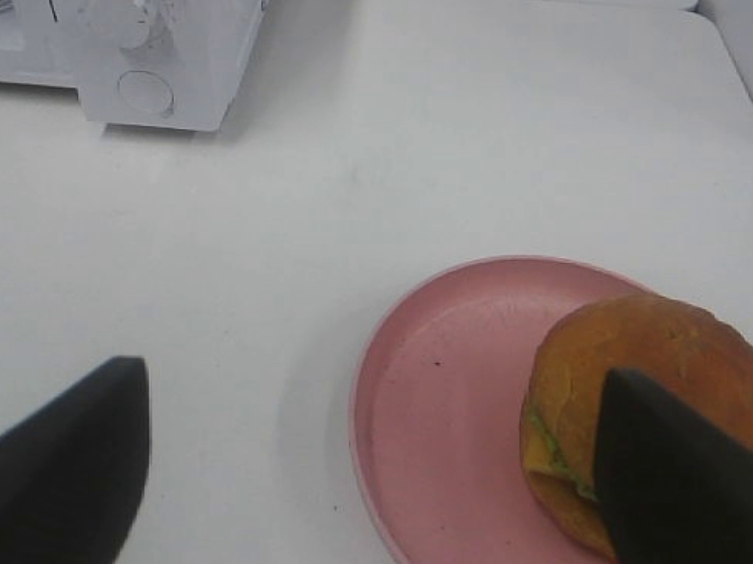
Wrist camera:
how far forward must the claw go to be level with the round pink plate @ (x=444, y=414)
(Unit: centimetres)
Roughly 22.3 centimetres ahead of the tips.

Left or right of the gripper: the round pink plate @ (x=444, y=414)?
Going by the photo, right.

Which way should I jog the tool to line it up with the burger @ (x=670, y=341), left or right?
The answer is right.

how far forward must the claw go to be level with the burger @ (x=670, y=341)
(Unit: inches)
Estimated 6.0 inches.

